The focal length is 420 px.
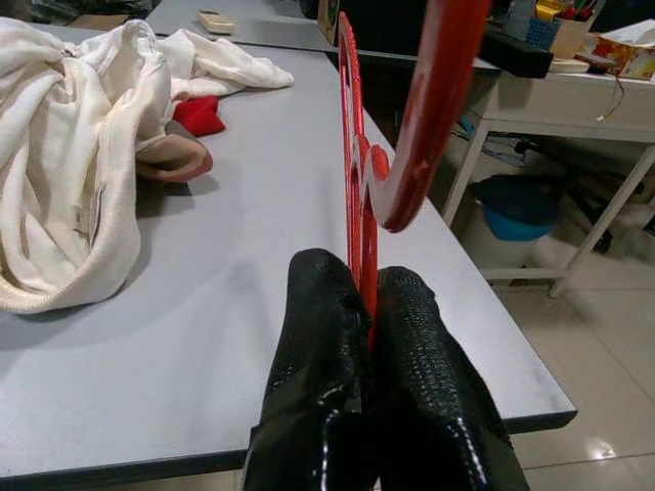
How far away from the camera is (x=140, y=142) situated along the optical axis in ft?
0.84

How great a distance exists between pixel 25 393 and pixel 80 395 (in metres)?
0.02

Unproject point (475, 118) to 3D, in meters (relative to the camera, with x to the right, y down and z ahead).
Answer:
(0.318, -0.268, 0.909)

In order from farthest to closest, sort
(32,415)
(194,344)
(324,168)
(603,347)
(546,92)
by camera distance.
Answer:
(603,347), (546,92), (324,168), (194,344), (32,415)

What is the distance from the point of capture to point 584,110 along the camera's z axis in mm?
906

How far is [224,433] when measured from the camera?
6.62 inches

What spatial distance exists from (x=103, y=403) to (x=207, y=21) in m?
0.73

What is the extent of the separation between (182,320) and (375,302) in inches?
6.16

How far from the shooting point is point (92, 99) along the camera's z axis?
0.24 meters

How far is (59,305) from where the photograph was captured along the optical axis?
7.62 inches

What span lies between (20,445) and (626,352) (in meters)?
1.37

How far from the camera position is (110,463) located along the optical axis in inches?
6.00

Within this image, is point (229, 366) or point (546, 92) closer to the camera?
point (229, 366)

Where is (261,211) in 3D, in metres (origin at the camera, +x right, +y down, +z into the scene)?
(-0.051, -0.021, 0.304)

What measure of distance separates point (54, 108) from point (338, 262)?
229mm

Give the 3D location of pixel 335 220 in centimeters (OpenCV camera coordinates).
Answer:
(0.3, -1.5, 30.9)

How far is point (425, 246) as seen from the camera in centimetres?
30.2

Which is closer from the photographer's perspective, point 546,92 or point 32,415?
point 32,415

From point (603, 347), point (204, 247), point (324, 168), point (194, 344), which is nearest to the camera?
point (194, 344)

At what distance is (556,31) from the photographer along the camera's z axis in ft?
2.78

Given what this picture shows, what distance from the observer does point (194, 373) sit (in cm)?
18.8

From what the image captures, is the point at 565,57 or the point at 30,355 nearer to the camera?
the point at 30,355

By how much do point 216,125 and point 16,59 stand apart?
18.2 cm
